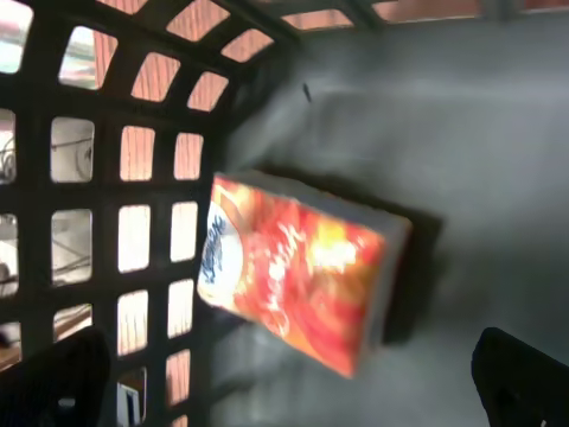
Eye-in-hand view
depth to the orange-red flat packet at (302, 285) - 12.9 centimeters
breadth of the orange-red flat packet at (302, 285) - 7.0 centimeters
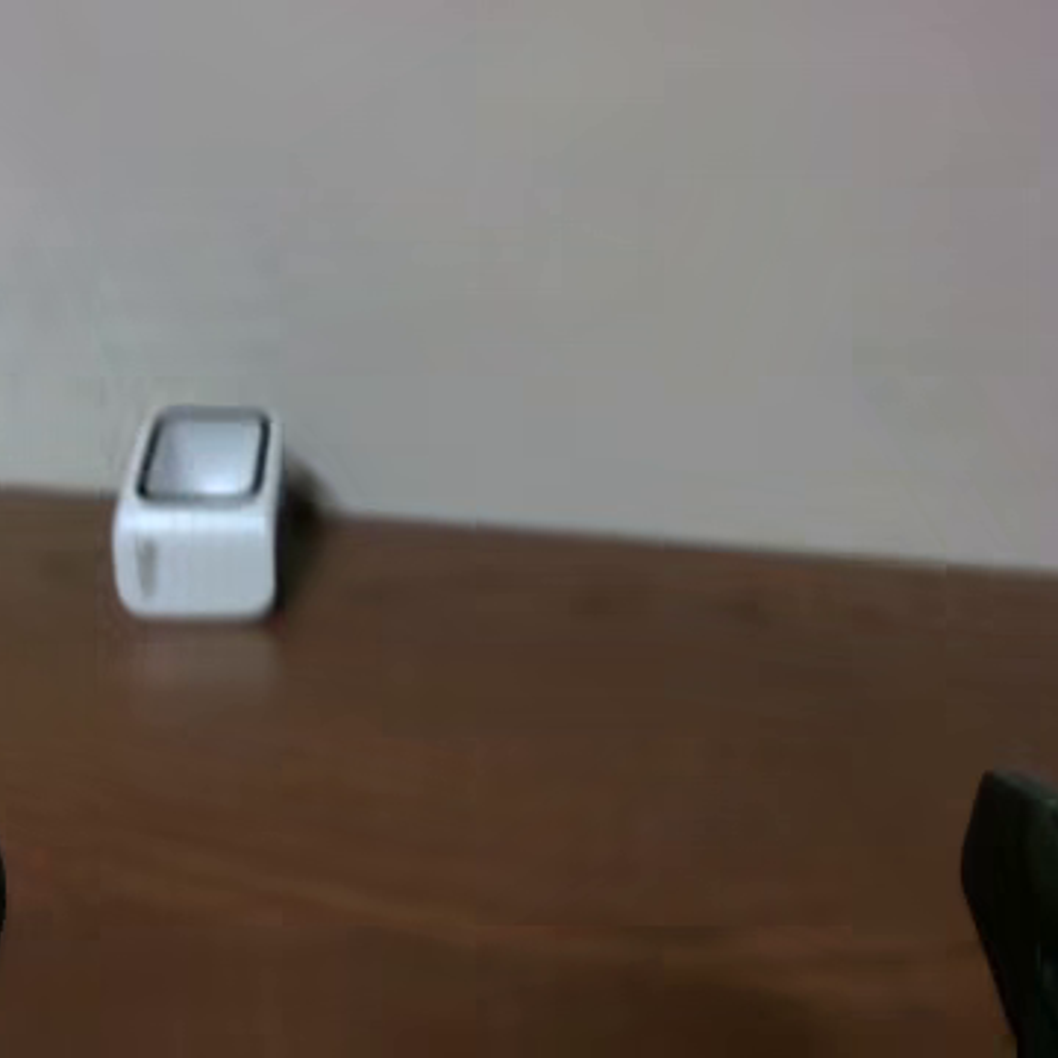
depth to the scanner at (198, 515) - 52.3 centimeters
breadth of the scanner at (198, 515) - 9.0 centimeters
